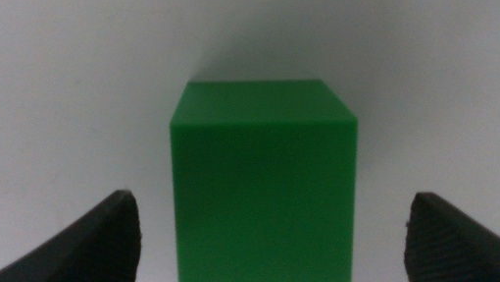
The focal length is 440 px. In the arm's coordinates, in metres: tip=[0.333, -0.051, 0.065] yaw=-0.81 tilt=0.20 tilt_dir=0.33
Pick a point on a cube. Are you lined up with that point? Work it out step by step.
Cube: at (263, 178)
Spot straight below the gripper: (271, 227)
Offset right in the image ≈ -0.002 m
Offset up in the image ≈ 0.015 m
Image right, in the arm's axes = (cos(yaw), sin(yaw)) = (cos(-0.81), sin(-0.81)) = (0.689, -0.724)
Image up, in the arm's axes = (-sin(yaw), cos(yaw)) = (0.724, 0.689)
Move = offset right × image right + offset up × image up = -0.002 × (0.689, -0.724) + 0.015 × (0.724, 0.689) = (0.009, 0.012) m
Target = tip + move = (0.333, -0.051) + (0.009, 0.012) = (0.342, -0.039) m
Length of the move = √(0.009² + 0.012²) = 0.015 m
Lined up (within 0.02 m)? 0.015 < 0.02, so yes
